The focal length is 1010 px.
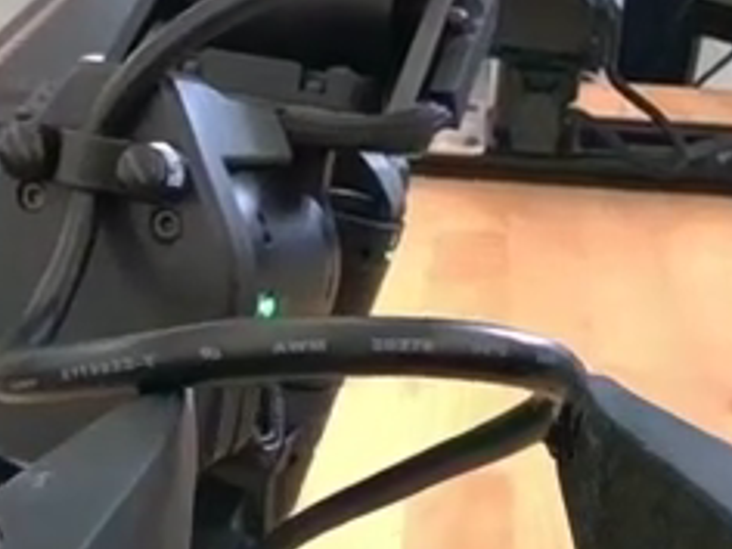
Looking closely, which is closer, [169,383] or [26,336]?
[169,383]

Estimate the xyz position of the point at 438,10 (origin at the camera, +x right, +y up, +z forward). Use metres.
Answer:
(0.016, 0.059, 0.226)

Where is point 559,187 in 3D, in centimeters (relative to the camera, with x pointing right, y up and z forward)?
(13.2, 6.0, 70.8)

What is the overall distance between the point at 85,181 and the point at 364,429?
0.34 m

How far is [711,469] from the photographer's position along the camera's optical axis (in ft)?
0.27

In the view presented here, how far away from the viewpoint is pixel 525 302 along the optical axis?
595 millimetres

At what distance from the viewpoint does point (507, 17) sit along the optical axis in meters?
0.65

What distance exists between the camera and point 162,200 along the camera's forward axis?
0.17 m

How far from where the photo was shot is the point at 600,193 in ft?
2.30

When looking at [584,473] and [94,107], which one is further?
[94,107]

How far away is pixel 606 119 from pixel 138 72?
621 millimetres

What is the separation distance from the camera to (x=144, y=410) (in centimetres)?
9.3

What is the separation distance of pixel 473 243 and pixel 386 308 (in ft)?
0.29

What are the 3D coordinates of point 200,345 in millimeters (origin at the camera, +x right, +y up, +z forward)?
(-18, -8, 109)

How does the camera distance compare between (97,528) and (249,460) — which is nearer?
(97,528)

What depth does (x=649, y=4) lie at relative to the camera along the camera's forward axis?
3.095 feet

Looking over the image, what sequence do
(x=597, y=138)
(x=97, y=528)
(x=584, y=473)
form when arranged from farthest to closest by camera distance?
(x=597, y=138) → (x=584, y=473) → (x=97, y=528)

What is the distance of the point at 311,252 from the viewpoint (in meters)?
0.21

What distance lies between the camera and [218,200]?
17.4cm

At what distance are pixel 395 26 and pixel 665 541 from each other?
16.3cm

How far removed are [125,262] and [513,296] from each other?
0.44 meters

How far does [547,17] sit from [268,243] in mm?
502

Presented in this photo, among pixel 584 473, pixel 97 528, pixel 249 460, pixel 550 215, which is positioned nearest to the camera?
pixel 97 528
